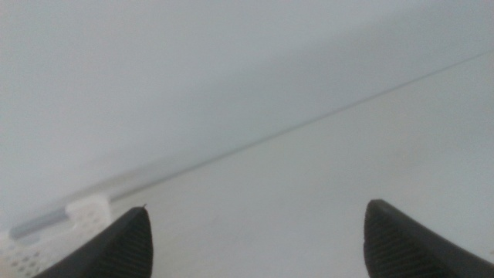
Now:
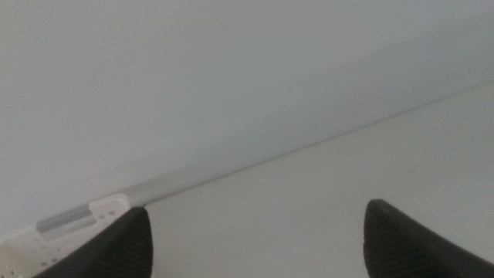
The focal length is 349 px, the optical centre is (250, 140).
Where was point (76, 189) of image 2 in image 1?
[49, 186]
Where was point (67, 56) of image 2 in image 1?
[27, 49]
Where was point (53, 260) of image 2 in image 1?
[31, 265]
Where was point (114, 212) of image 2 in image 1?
[94, 213]
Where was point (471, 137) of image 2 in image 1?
[454, 116]
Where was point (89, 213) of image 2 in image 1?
[66, 216]
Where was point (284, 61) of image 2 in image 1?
[267, 44]
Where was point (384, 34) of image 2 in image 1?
[370, 12]
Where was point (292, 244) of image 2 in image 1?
[279, 233]
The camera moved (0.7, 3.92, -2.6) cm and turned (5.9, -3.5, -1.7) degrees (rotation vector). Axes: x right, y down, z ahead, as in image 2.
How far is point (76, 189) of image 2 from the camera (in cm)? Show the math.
Same point in image 1: (49, 186)
Lens distortion: small
Without the rotation = (49, 186) rotated by (-5.9, 3.5, 1.7) degrees = (71, 215)
Parallax in y = 215 - 189 = 26 px
Pixels from centre = 215 - 140 = 75 px
Depth = (focal length × move down - pixels from centre × move ahead) / parallax = (349 × 3.92 - 75 × (-2.6)) / 26 = (1368.08 - (-195)) / 26 = 1563.08 / 26 = 60.1 cm
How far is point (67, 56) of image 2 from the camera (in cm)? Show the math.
Same point in image 1: (27, 49)
Lens distortion: small
Without the rotation = (27, 49) rotated by (-5.9, 3.5, 1.7) degrees = (62, 83)
Parallax in y = 83 - 56 = 27 px
Pixels from centre = 83 - 140 = -57 px
Depth = (focal length × move down - pixels from centre × move ahead) / parallax = (349 × 3.92 - (-57) × (-2.6)) / 27 = (1368.08 - 148.2) / 27 = 1219.88 / 27 = 45.2 cm
